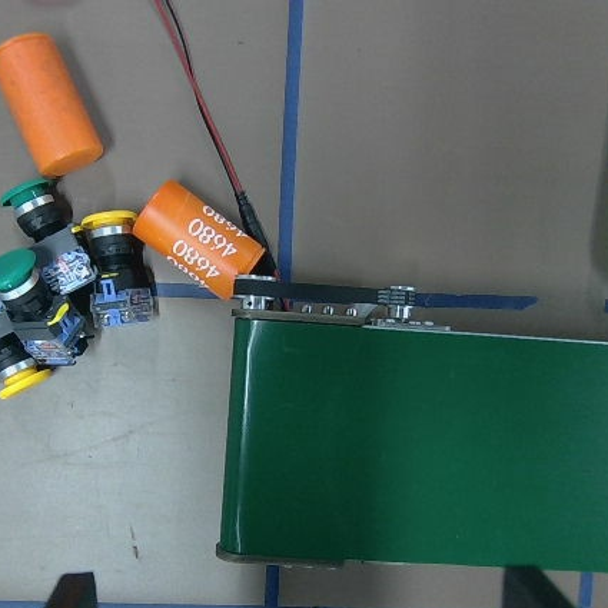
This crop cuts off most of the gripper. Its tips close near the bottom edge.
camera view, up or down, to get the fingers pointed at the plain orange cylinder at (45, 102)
up
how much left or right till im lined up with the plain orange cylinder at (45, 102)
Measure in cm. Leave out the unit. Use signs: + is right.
-14.1
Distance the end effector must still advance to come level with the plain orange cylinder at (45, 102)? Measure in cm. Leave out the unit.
28.3
